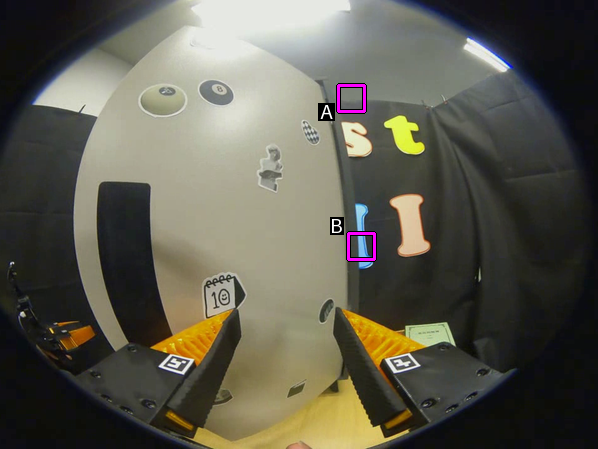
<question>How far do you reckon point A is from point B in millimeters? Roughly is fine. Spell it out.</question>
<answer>eight hundred thirty-nine millimetres</answer>
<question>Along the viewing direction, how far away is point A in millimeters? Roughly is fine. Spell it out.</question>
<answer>eight hundred fifteen millimetres</answer>
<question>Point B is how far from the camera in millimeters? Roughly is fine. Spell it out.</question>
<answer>seven hundred thirty-four millimetres</answer>
